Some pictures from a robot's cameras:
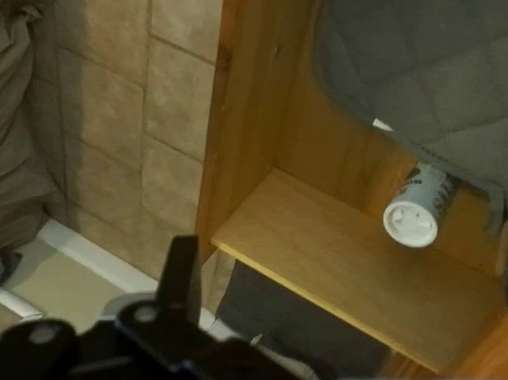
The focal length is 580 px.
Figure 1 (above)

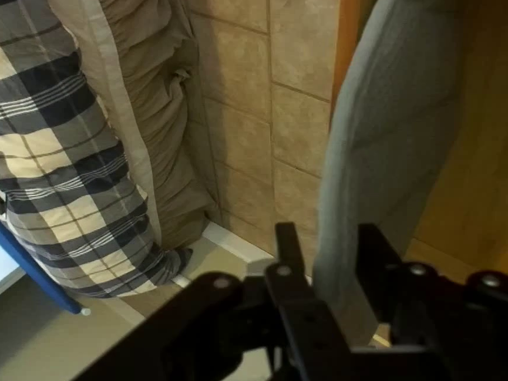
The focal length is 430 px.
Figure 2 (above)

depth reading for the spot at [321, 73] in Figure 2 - 1.21 m
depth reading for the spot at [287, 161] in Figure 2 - 1.55 m
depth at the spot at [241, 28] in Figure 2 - 1.29 m
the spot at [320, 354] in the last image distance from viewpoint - 0.08 m
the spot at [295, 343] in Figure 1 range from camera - 1.79 m
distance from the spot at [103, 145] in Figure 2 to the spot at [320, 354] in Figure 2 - 1.31 m
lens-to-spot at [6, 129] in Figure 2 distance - 1.10 m
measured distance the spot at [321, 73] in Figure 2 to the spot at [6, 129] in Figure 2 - 0.85 m
